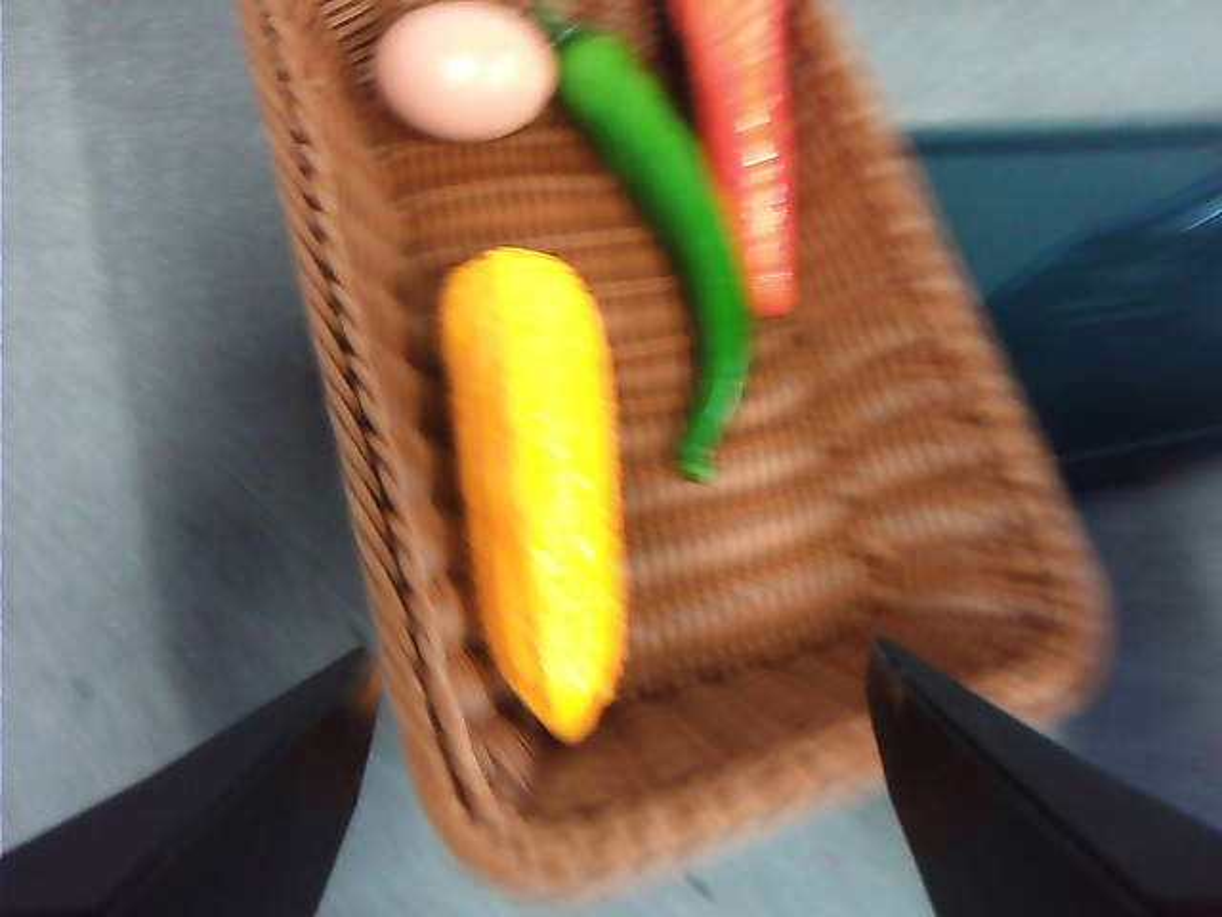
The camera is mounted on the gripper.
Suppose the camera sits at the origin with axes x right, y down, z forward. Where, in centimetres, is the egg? (-5.2, -12.6, 28.0)
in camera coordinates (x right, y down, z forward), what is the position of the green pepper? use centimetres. (-0.4, -12.4, 29.7)
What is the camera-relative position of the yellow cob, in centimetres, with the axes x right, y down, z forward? (-2.8, -3.3, 24.2)
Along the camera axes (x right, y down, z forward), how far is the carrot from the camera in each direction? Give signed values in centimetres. (3.7, -13.9, 29.3)
